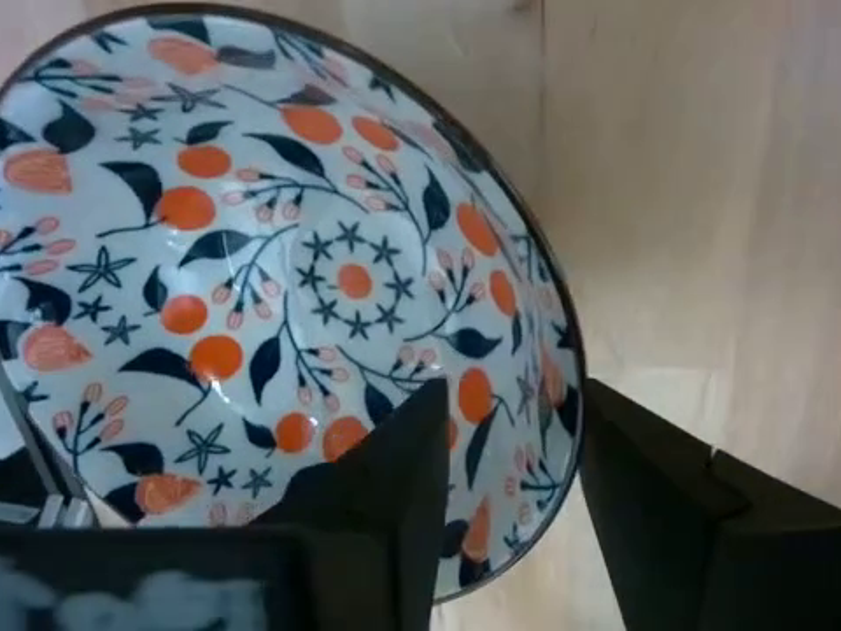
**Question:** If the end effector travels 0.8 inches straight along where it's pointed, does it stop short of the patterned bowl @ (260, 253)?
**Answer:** yes

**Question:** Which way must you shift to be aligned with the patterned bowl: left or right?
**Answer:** It's left for the patterned bowl.

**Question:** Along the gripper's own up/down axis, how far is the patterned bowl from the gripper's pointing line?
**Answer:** Go 0.8 inches up.

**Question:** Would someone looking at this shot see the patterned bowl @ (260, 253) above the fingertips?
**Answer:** Yes.

